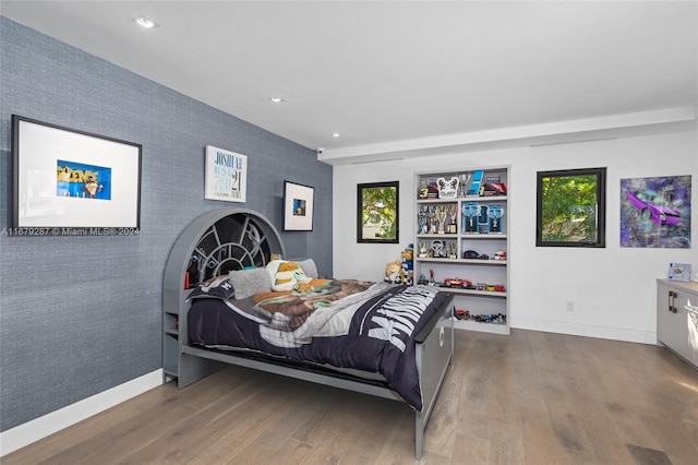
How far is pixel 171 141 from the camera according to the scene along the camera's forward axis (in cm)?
300

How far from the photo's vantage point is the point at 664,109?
344 cm

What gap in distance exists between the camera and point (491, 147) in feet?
14.9

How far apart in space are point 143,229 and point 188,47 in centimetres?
142

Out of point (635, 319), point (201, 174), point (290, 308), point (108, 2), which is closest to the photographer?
point (108, 2)

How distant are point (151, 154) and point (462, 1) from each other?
2506 mm

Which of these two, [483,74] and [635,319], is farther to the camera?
[635,319]

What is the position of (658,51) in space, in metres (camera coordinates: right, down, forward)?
(2.13, -1.24, 2.38)

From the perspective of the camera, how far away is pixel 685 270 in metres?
3.73

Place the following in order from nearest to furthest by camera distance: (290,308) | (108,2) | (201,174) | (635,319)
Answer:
1. (108,2)
2. (290,308)
3. (201,174)
4. (635,319)

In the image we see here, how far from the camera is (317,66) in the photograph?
2.62 meters

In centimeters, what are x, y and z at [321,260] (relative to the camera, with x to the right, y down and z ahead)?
(-43, 43, 540)

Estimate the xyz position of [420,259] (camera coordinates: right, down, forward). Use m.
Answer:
(0.99, 0.37, 4.77)

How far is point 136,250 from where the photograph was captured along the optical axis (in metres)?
2.72

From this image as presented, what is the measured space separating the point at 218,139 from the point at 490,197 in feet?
10.8

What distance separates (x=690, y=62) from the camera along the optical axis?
252cm

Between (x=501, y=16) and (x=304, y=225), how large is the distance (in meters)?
3.36

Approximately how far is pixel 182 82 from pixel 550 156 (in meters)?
4.24

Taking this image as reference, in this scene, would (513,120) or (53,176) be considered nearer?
(53,176)

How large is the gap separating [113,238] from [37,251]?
0.46m

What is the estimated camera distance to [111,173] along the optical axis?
8.26 feet

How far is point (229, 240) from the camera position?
356cm

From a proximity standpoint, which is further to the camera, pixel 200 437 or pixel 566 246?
pixel 566 246
